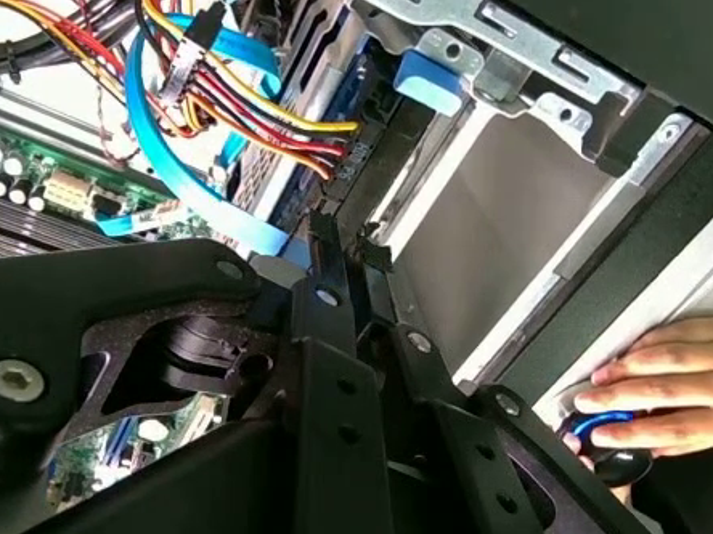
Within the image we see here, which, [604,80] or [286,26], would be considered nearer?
[604,80]

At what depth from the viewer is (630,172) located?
174 mm

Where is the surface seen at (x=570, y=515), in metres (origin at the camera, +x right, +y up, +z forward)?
(0.035, -0.041, 0.104)

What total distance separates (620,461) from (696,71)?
1.150 feet

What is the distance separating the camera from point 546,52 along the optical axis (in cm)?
15.2

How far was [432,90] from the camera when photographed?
0.159 metres

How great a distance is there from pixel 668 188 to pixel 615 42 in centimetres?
4.4

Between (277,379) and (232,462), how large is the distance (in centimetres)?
2.4

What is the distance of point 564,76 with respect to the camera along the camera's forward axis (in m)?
0.156

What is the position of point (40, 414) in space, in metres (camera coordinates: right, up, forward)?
(-0.033, -0.016, 0.063)

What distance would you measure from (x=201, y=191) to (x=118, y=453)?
32.1 centimetres

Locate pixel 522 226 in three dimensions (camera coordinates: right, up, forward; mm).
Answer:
(60, 14, 238)

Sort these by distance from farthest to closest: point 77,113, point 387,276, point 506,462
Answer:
point 77,113 → point 387,276 → point 506,462

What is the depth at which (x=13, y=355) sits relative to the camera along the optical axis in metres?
0.068

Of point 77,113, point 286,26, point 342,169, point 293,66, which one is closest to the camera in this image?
point 342,169

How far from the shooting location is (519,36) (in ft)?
0.487

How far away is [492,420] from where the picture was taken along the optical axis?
0.391 ft

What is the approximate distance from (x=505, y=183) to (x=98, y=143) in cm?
19.3

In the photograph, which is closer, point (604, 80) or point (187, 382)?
point (187, 382)

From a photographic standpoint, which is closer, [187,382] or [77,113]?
[187,382]

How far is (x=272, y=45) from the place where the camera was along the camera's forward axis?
0.264 metres

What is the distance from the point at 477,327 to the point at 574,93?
0.324 feet

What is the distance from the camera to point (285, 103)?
215 mm
